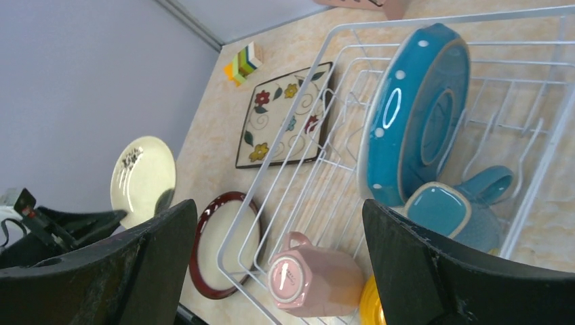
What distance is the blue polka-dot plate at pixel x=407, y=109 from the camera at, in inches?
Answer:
I'd estimate 9.3 in.
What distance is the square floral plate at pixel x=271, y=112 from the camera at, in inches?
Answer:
I'd estimate 24.9 in.
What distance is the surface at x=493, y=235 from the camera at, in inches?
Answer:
I'd estimate 10.2 in.
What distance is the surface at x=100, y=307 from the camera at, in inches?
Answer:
I'd estimate 2.7 in.
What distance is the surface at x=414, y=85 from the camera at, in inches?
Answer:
I'd estimate 9.2 in.
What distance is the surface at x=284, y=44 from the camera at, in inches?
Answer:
I'd estimate 28.5 in.
